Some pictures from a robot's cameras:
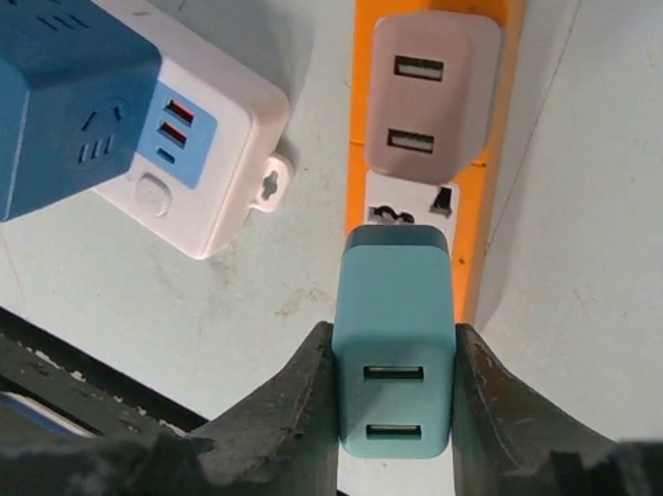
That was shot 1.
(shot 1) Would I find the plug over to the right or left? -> Right.
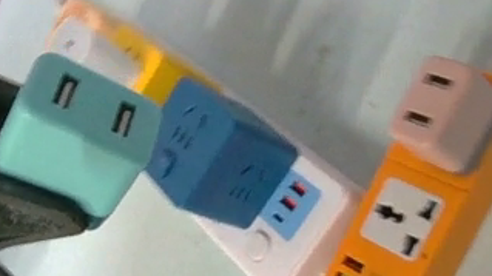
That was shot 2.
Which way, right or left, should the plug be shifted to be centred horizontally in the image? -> Right.
